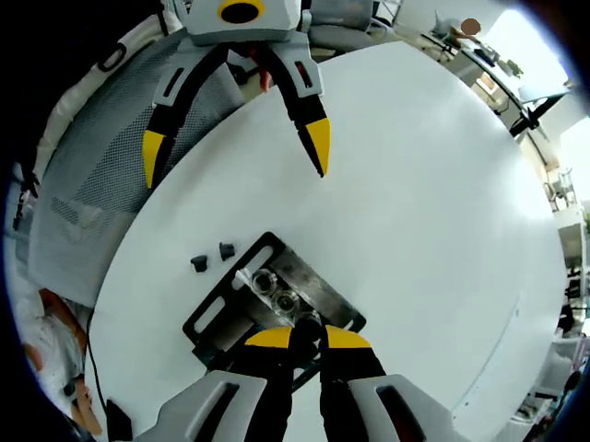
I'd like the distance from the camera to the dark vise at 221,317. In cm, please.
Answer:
Roughly 17.6 cm
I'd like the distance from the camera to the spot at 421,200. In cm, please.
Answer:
Roughly 21.2 cm
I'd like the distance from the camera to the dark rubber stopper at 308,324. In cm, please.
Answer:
Roughly 12.0 cm
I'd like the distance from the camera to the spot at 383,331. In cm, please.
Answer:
Roughly 18.4 cm
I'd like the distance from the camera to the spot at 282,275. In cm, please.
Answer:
Roughly 15.0 cm
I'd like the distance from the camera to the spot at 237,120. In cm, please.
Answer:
Roughly 22.5 cm
